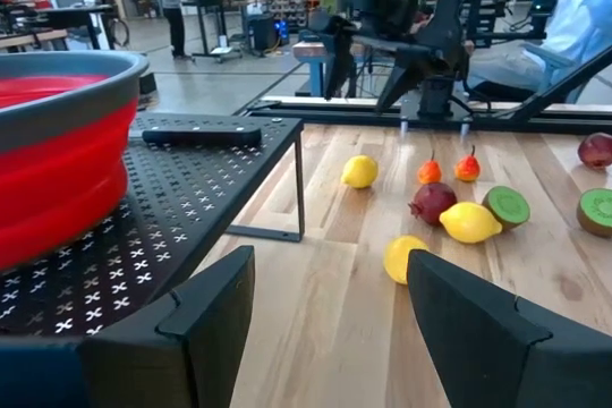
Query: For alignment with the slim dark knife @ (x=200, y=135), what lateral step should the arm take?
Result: It's 9.6 cm left.
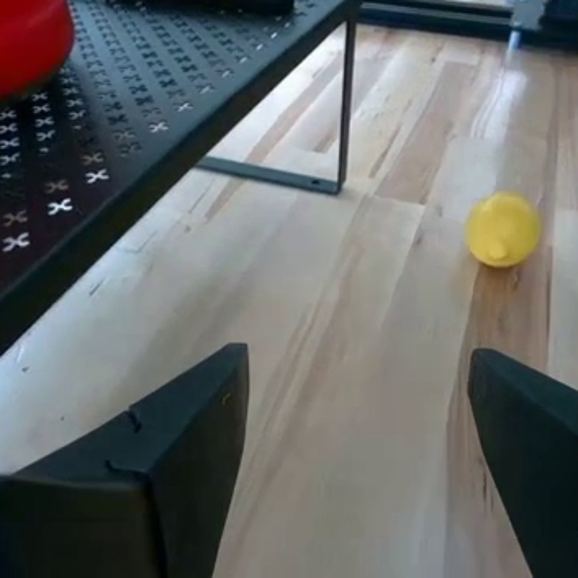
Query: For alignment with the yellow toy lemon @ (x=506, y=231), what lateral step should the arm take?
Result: It's 10.0 cm right.
